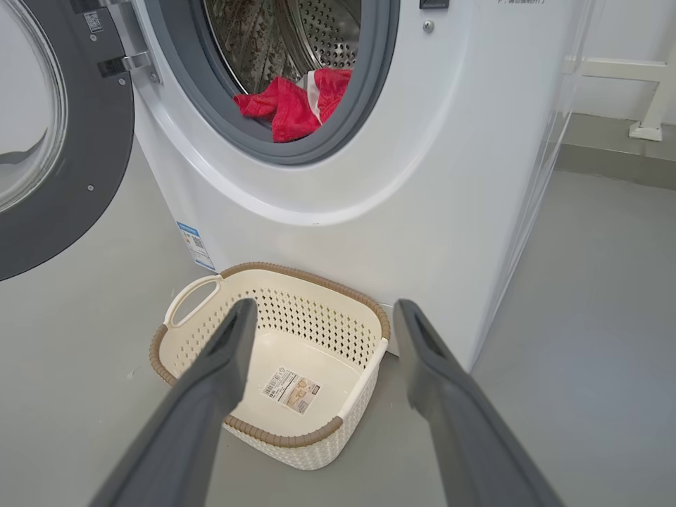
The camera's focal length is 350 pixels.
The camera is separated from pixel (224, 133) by 49.7 cm.
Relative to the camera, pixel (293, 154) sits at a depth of 44.6 cm.
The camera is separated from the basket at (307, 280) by 53.8 cm.
